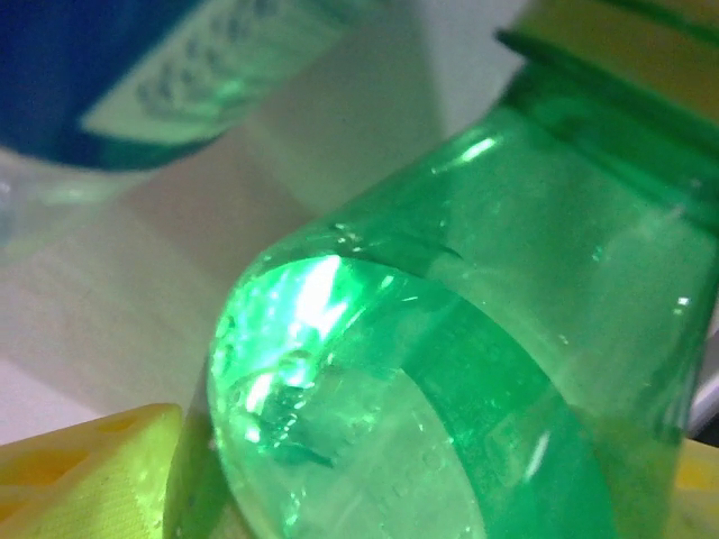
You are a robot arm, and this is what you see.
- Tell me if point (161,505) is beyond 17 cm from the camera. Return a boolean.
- False
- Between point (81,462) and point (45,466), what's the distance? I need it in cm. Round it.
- About 1 cm
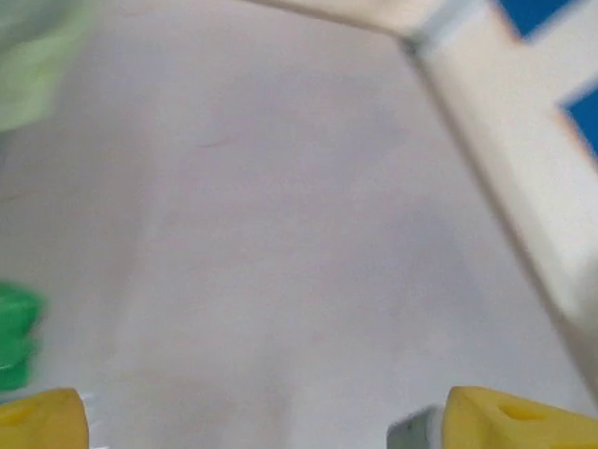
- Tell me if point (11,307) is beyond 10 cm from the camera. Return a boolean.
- True
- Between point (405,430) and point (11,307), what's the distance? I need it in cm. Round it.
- About 22 cm
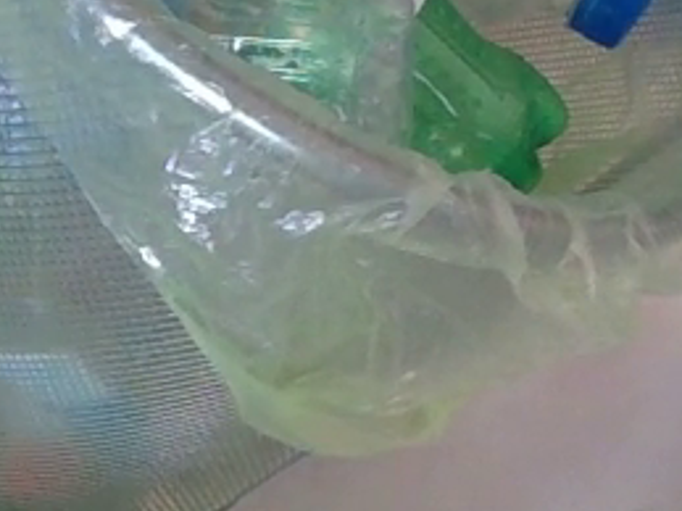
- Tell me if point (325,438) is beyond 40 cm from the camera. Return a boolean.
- False
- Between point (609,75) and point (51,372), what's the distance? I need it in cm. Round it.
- About 20 cm
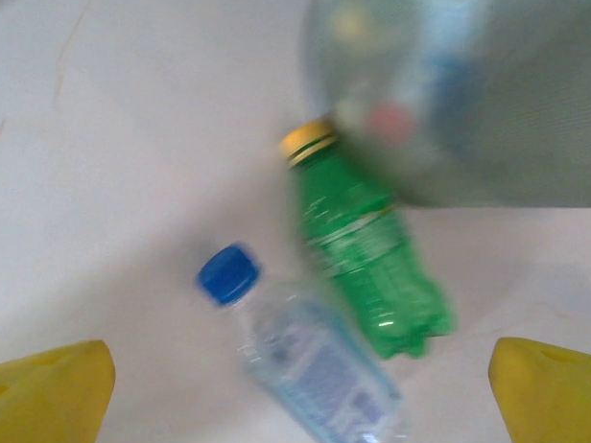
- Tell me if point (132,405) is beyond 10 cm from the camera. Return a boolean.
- True
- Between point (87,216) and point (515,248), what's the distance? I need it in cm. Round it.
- About 40 cm
